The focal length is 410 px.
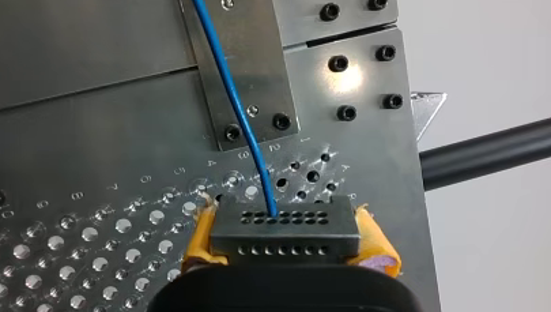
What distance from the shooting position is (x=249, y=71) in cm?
23.8

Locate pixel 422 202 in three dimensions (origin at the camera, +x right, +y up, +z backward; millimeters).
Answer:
(98, -31, -273)

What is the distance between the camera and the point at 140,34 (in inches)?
9.06

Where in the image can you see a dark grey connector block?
(287, 225)

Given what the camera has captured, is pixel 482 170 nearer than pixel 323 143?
No

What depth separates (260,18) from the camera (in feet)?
0.768

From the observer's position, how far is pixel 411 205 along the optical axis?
272 mm

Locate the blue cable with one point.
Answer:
(237,106)

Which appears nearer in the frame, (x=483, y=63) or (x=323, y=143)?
(x=323, y=143)

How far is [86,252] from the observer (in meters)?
0.247

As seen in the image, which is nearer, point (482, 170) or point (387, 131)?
point (387, 131)

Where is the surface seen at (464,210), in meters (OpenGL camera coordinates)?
(0.145, -0.042, -0.314)

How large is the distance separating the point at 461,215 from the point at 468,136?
0.199 ft

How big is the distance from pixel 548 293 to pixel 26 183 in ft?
1.311

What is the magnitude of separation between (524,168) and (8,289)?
36.4 cm

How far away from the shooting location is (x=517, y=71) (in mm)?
312

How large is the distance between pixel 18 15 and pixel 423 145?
0.887 ft

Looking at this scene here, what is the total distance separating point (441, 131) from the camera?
1.015ft

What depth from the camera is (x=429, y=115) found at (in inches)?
11.06
